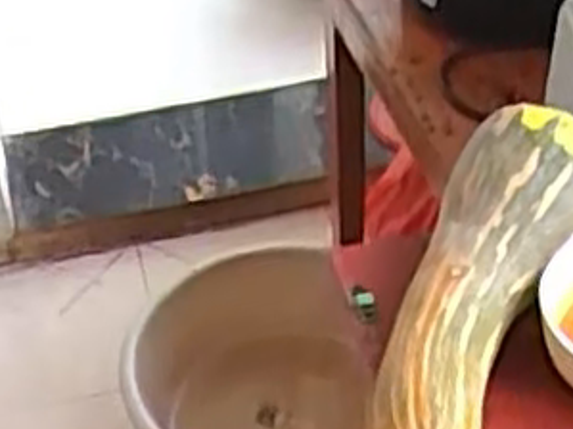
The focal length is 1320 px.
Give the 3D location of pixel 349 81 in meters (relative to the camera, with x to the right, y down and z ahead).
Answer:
(0.077, -0.162, 1.632)

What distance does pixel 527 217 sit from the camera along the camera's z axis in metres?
0.811

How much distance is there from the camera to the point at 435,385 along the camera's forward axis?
0.741 m

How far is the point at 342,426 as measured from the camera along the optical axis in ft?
5.357

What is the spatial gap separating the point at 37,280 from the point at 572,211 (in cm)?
112.1

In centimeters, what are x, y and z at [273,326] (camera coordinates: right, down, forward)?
(-1.7, 14.3, 167.3)

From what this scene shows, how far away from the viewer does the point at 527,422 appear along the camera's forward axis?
31.25 inches

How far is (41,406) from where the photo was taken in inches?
68.49

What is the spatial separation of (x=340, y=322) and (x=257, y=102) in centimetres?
47.3

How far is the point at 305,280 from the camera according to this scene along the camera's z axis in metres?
1.631

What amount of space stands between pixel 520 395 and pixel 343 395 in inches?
33.91

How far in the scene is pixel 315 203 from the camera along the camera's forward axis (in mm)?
1904

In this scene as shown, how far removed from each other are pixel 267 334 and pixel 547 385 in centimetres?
89.9

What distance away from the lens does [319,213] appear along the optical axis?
1917 millimetres

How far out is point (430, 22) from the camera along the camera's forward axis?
127.2 cm

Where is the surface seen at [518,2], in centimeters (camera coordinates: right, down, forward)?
(20.6, -18.8, 120.3)

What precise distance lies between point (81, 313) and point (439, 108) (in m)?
0.758
